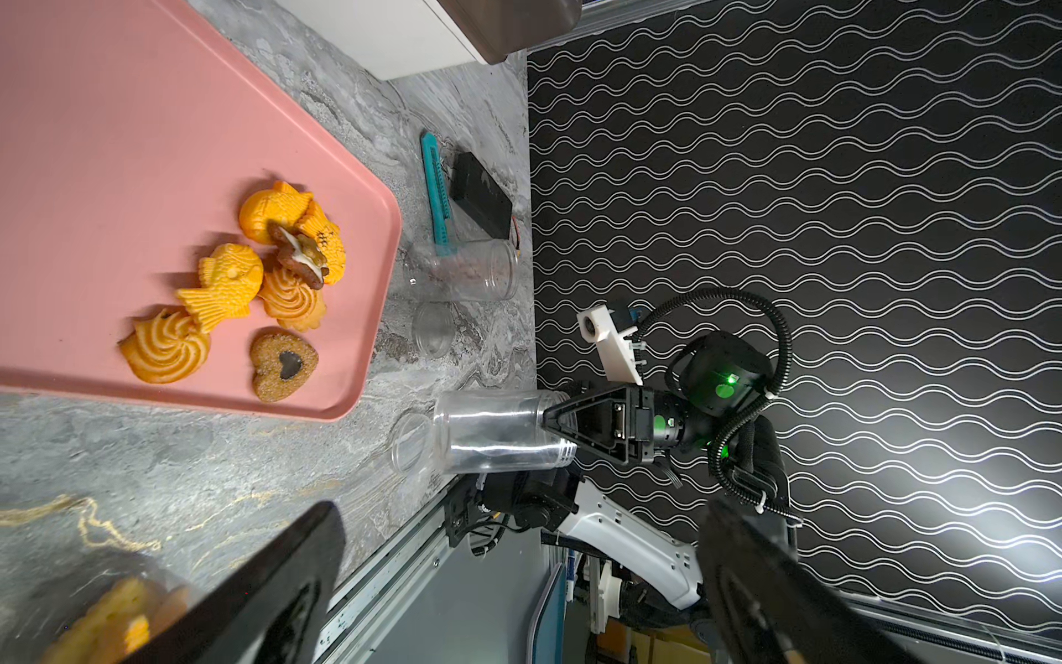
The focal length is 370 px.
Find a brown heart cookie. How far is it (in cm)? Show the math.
Pixel: (282, 356)
Opposite edges: (282, 332), (288, 396)
Apparent size = √((288 - 282)² + (396 - 332)²) = 64 px
True size ≈ 4.7 cm
Depth = focal length × true size / apparent size = 370 × 4.7 / 64 = 27.2 cm
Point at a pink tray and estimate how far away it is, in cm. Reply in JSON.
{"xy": [149, 128], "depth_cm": 21.7}
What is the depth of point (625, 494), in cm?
81.8
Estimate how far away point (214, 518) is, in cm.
25.2
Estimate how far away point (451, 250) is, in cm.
43.7
